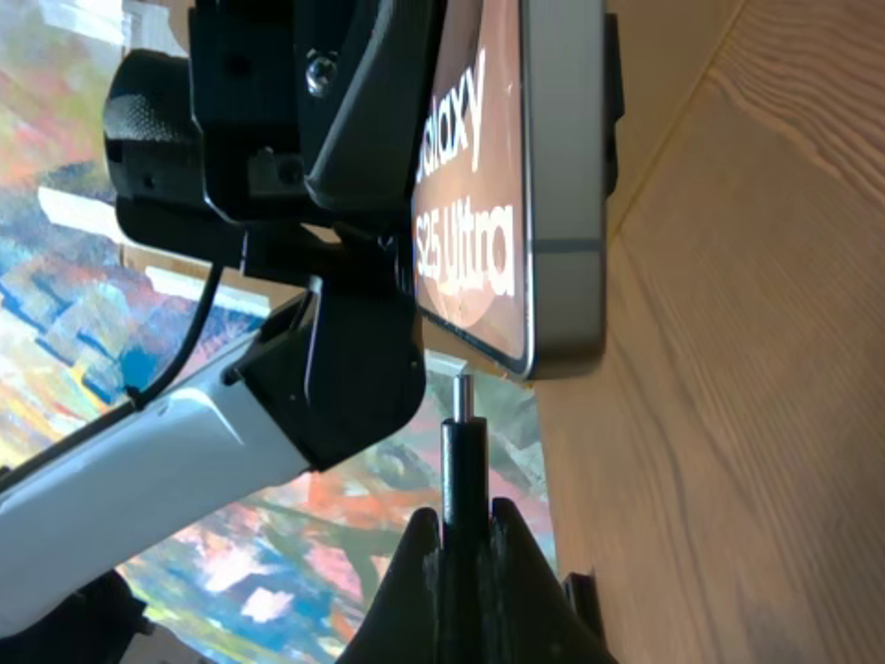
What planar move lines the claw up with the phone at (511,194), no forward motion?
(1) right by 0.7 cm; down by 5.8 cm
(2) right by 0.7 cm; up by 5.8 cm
(2)
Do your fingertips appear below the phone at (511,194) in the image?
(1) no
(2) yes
(2)
